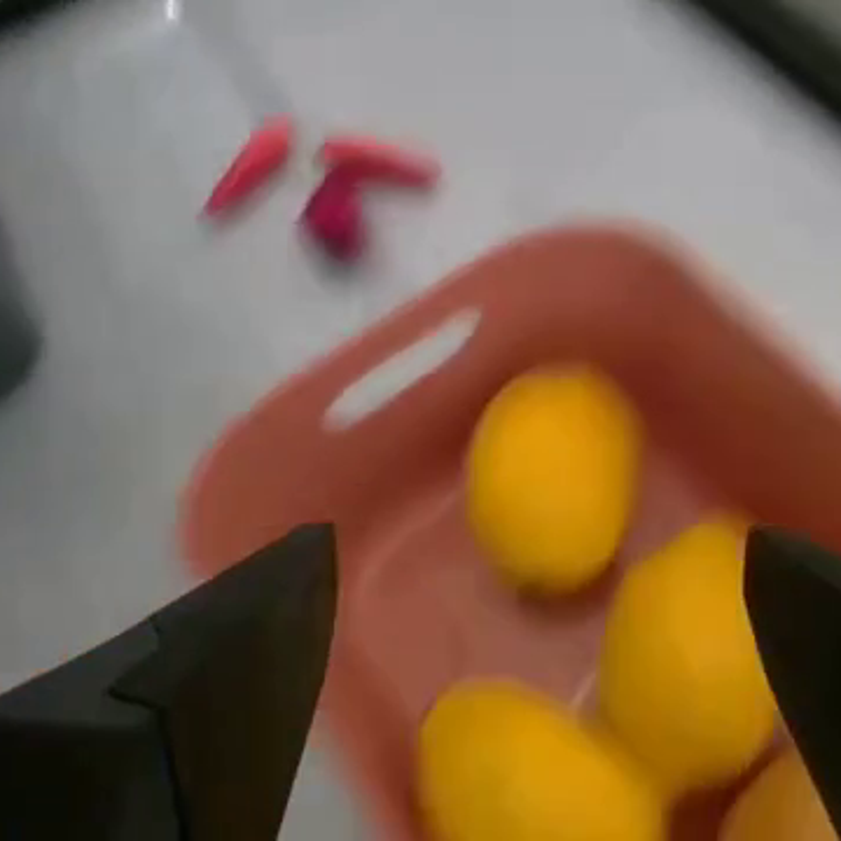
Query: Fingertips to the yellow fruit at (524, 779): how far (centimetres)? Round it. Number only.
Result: 9
